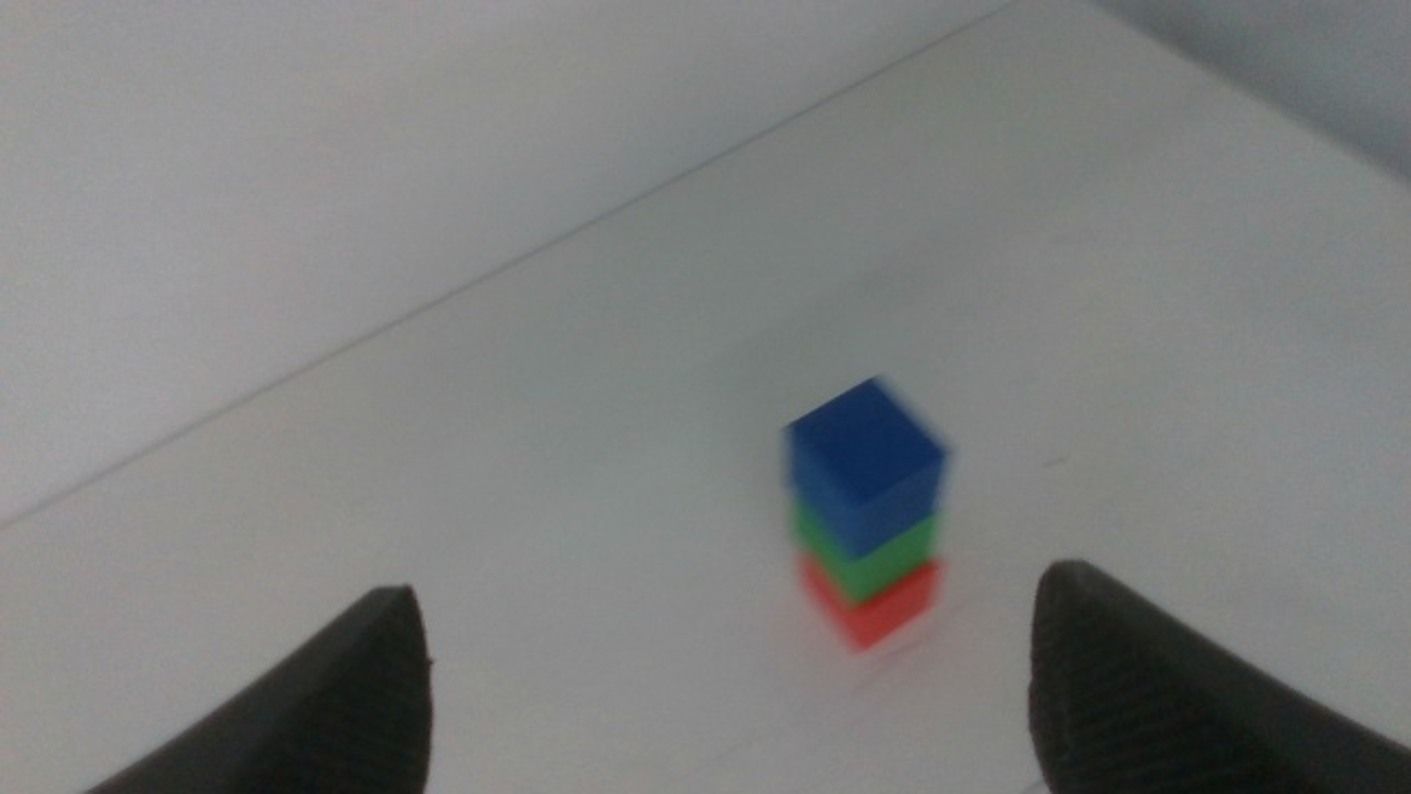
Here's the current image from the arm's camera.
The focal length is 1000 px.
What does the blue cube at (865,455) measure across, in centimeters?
about 5.9 centimeters
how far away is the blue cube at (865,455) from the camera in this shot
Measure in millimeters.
about 420 millimeters
